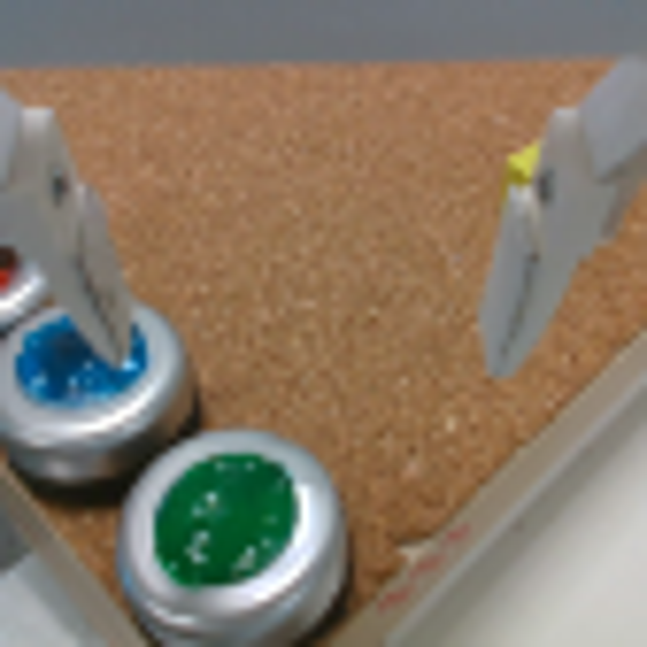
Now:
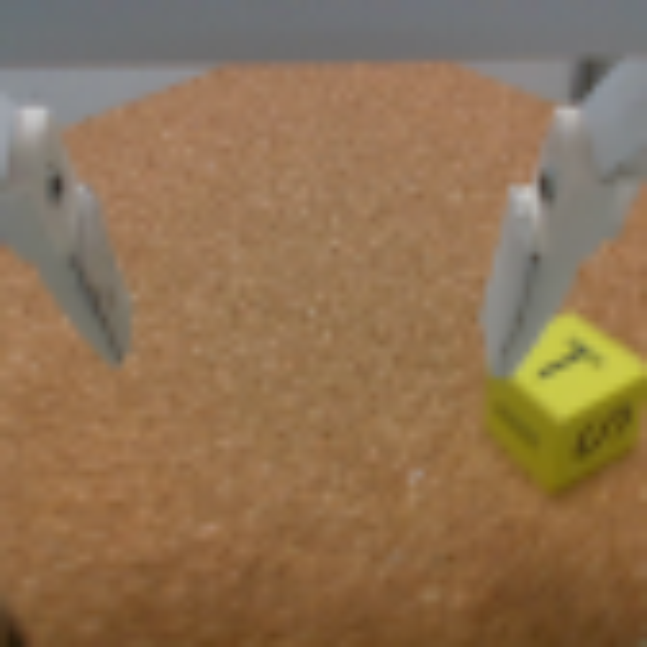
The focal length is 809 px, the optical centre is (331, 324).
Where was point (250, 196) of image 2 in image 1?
[275, 63]
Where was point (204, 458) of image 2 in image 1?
[288, 260]
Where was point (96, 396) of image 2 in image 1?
[188, 224]
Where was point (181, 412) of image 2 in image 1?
[260, 230]
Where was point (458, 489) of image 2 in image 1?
[485, 265]
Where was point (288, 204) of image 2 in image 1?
[309, 68]
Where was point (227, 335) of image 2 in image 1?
[283, 173]
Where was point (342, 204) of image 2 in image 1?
[356, 65]
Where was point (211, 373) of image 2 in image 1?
[278, 201]
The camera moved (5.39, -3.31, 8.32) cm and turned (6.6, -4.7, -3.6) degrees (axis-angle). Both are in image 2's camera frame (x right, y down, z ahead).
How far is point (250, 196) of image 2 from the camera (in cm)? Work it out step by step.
In image 1: (275, 63)
Lens distortion: small
With the camera's turn undone = (275, 63) rotated by (-6.6, 4.7, 3.6) degrees = (355, 162)
Parallax in x = 355 − 250 = 105 px
Pixels from centre = 355 − 331 = 24 px
Depth = (focal length × move right − pixels from centre × move ahead) ÷ parallax = (809 × 5.39 − 24 × 8.32) ÷ 105 = (4360.51 − 199.68) ÷ 105 = 4160.83 ÷ 105 = 39.6 cm
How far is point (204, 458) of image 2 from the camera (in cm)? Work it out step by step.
In image 1: (288, 260)
Lens distortion: small
With the camera's turn undone = (288, 260) rotated by (-6.6, 4.7, 3.6) degrees = (356, 353)
Parallax in x = 356 − 204 = 152 px
Pixels from centre = 356 − 331 = 25 px
Depth = (focal length × move right − pixels from centre × move ahead) ÷ parallax = (809 × 5.39 − 25 × 8.32) ÷ 152 = (4360.51 − 208) ÷ 152 = 4152.51 ÷ 152 = 27.3 cm
